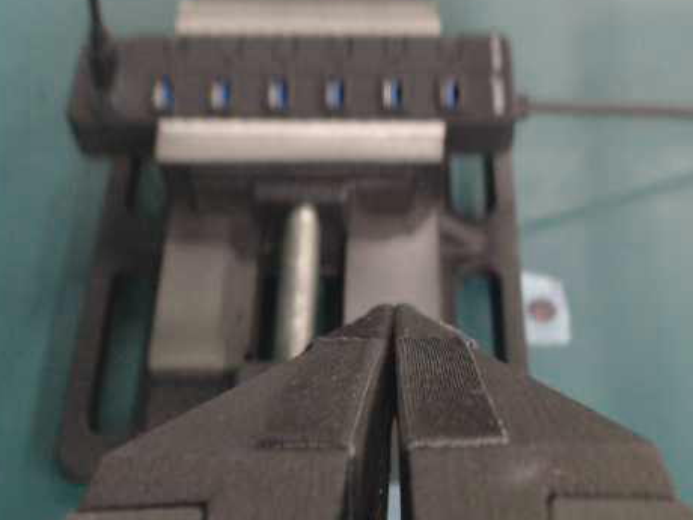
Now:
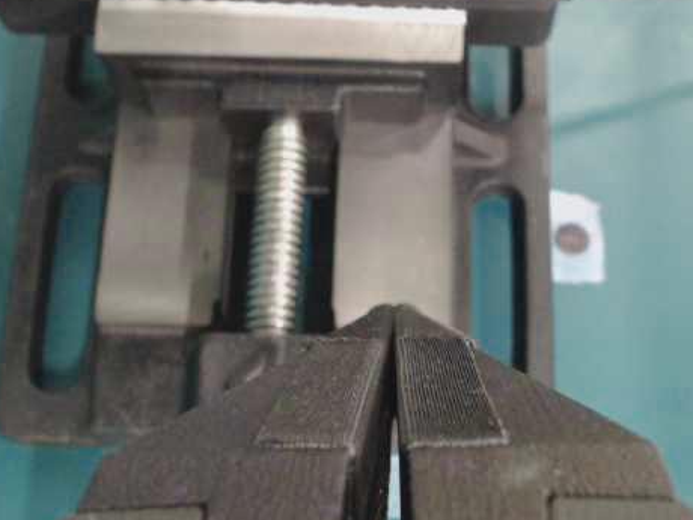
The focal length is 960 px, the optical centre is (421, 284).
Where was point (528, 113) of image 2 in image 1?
[500, 211]
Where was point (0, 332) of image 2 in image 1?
[65, 394]
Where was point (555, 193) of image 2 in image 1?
[526, 274]
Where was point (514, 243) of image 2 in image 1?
[493, 316]
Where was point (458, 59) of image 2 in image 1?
[440, 160]
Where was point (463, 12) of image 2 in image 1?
[442, 124]
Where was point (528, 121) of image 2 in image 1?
[500, 217]
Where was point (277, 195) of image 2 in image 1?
[297, 265]
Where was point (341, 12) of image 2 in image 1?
[347, 127]
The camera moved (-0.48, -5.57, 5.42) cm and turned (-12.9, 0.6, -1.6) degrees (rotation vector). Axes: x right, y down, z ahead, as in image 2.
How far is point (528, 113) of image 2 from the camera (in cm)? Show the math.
Same point in image 1: (500, 211)
Lens distortion: small
Corrected for the turn = (500, 211) rotated by (12.9, -0.6, 1.6) degrees = (498, -12)
Shift in y = -12 - 113 = -125 px
Pixels from centre = -12 - 284 = -296 px
Depth = (focal length * move down - pixels from centre * move ahead) / shift = (960 * (-5.57) - (-296) * 5.42) / (-125) = (-5347.2 - (-1604.32)) / (-125) = -3742.88 / (-125) = 29.9 cm
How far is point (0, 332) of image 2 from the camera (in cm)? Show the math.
Same point in image 1: (65, 394)
Lens distortion: small
Corrected for the turn = (65, 394) rotated by (12.9, -0.6, 1.6) degrees = (53, 167)
Shift in y = 167 - 332 = -165 px
Pixels from centre = 167 - 284 = -117 px
Depth = (focal length * move down - pixels from centre * move ahead) / shift = (960 * (-5.57) - (-117) * 5.42) / (-165) = (-5347.2 - (-634.14)) / (-165) = -4713.06 / (-165) = 28.6 cm
